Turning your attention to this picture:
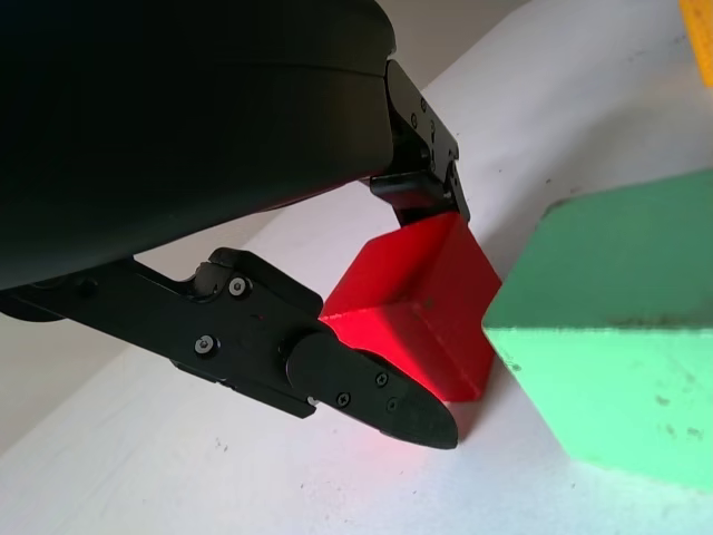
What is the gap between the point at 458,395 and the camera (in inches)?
5.68
